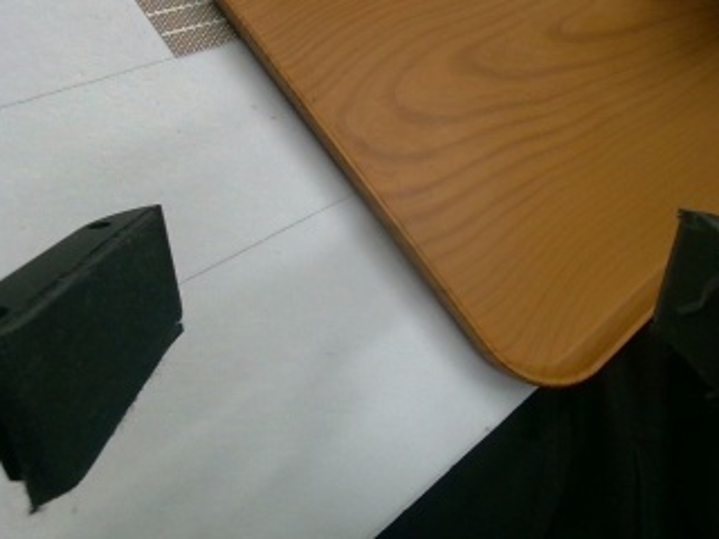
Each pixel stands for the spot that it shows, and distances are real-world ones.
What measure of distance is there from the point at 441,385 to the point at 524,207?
3.63 inches

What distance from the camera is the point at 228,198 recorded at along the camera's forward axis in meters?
0.191

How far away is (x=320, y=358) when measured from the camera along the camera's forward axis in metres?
0.174

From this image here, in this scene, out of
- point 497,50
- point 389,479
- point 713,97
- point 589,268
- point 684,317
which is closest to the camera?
point 684,317

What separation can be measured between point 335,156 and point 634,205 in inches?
5.95

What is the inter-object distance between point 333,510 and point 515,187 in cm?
15.5

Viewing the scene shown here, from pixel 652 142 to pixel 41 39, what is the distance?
0.293m

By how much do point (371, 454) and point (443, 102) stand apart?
16.2 centimetres

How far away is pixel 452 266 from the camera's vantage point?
0.198 meters

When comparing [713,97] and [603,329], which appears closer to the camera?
[603,329]

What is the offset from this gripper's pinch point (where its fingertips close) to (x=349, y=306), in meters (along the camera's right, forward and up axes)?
(-0.014, 0.077, -0.019)

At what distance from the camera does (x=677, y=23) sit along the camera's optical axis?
1.009 feet

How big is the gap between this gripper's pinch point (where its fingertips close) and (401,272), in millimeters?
89

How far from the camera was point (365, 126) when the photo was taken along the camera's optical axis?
0.707 ft

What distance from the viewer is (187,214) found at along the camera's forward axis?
0.603 feet

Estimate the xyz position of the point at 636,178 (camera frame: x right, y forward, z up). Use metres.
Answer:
(0.143, 0.243, 0.047)

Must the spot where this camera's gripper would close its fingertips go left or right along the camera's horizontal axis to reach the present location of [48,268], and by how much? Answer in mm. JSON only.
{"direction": "left", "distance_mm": 52}

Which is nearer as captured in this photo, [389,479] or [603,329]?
[389,479]

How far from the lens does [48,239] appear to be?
0.168 meters

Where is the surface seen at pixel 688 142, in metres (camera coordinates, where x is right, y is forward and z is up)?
(0.186, 0.265, 0.072)

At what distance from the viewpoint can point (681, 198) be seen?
0.246 metres

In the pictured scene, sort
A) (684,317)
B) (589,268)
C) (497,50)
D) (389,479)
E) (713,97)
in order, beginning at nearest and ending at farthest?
(684,317)
(389,479)
(589,268)
(497,50)
(713,97)

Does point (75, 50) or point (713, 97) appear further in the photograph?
point (713, 97)

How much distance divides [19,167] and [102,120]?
3.3 cm

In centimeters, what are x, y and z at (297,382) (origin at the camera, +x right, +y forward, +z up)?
(-2.1, 16.9, -3.9)

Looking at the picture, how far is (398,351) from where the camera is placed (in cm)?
18.2

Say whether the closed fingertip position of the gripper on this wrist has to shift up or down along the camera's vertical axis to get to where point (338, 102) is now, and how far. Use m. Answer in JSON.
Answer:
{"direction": "up", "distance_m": 0.070}
